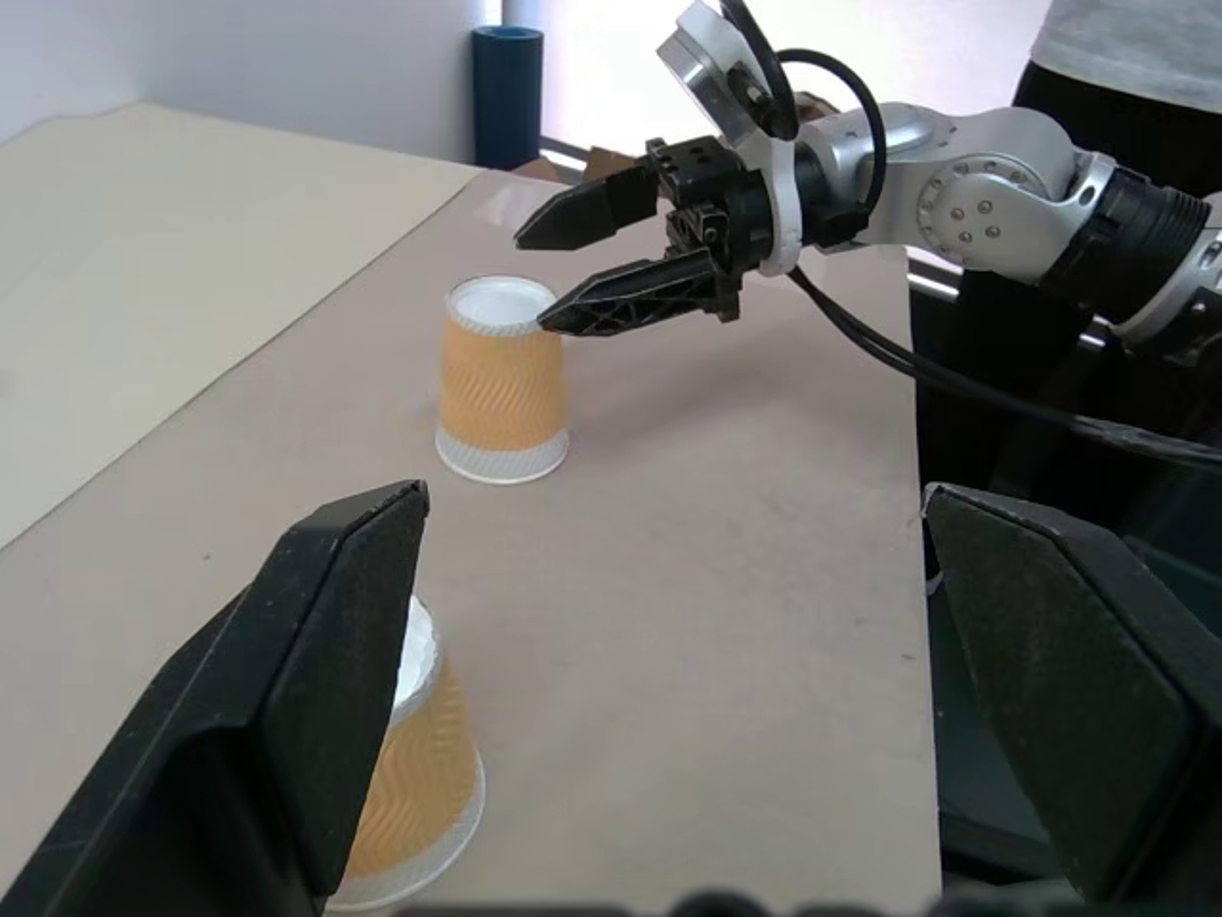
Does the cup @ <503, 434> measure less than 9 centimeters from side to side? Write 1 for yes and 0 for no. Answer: 1
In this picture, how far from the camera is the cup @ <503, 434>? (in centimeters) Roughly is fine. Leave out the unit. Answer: 37
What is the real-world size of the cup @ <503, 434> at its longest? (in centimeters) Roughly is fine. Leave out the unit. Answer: 10
